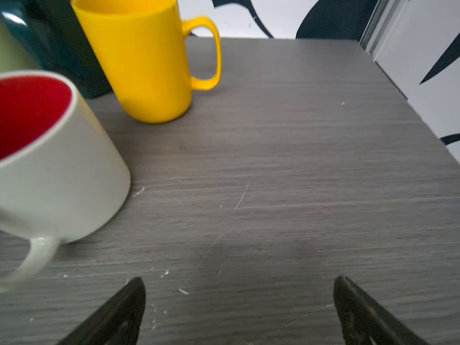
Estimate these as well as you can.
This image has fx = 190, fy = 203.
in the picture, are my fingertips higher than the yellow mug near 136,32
Nope.

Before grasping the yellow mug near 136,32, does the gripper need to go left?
Yep

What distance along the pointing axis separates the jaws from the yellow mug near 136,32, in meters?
About 0.110 meters.

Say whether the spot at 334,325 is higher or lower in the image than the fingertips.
Lower.

